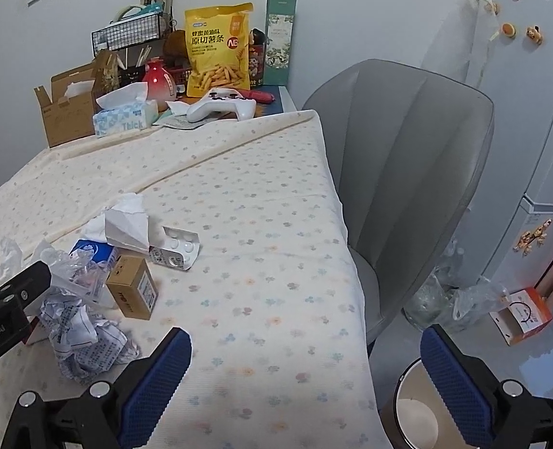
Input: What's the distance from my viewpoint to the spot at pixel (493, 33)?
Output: 67.1 centimetres.
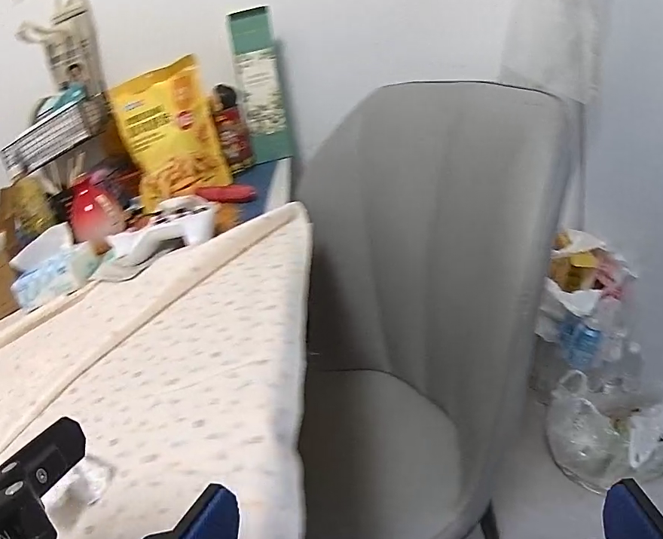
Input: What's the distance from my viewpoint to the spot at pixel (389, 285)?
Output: 70.3 centimetres.
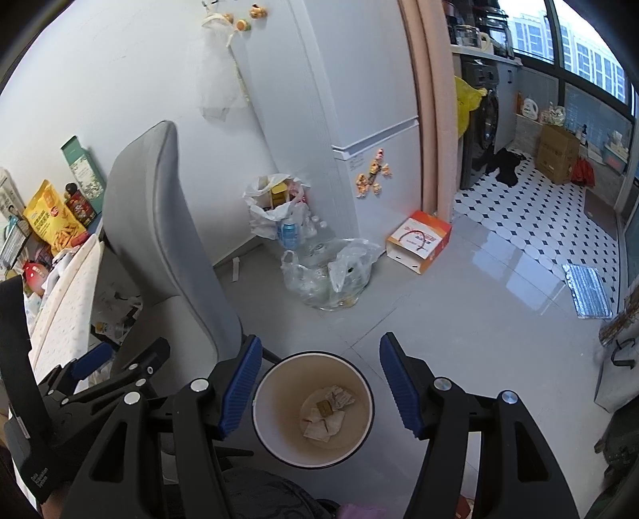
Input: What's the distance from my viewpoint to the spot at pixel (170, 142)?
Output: 31.2 centimetres.
